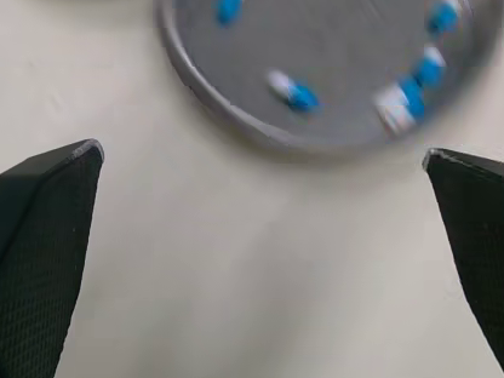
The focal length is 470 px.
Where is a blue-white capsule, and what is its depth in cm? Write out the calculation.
Pixel: (301, 99)
Opposite edges: (270, 73), (314, 109)
Size in the image = √((314 − 270)² + (109 − 73)²) = 57 px
Physical size ≈ 2.3 cm
Depth = focal length × physical size ÷ size in the image = 470 × 2.3 ÷ 57 = 19.0 cm
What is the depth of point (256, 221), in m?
0.166
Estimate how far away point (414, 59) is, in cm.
21.4
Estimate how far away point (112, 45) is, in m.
0.182
